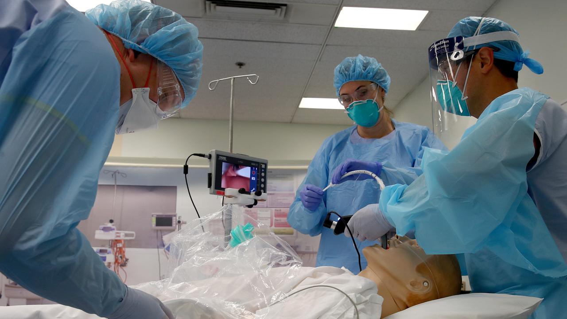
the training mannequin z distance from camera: 4ft
